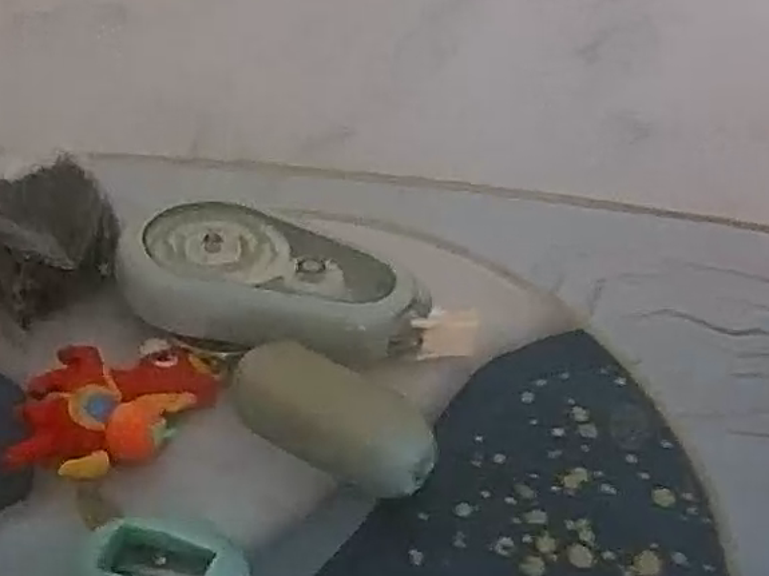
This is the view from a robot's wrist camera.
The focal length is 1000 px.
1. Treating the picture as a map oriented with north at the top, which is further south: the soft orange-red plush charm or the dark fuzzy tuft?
The soft orange-red plush charm
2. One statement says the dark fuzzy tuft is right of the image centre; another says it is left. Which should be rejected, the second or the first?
The first
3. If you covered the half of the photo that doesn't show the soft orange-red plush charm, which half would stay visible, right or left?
Left
